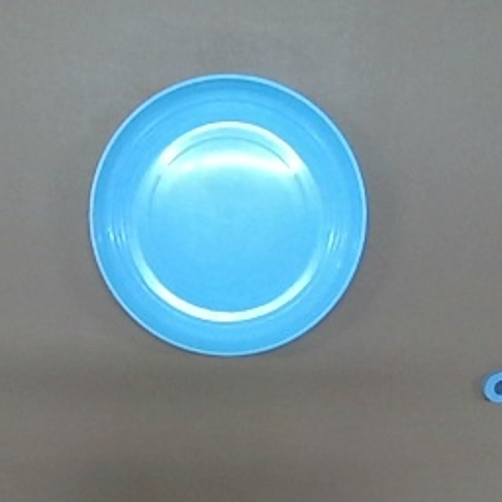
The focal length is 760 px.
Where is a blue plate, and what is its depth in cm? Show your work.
Position in the image: (228, 197)
Edges: (228, 75), (228, 353)
Apparent size = 353 − 75 = 278 px
Physical size ≈ 19.8 cm
Distance from the camera = focal length × physical size / apparent size = 760 × 19.8 / 278 = 54.1 cm
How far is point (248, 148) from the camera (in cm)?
55.0
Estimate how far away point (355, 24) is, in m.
0.536
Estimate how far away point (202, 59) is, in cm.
54.1
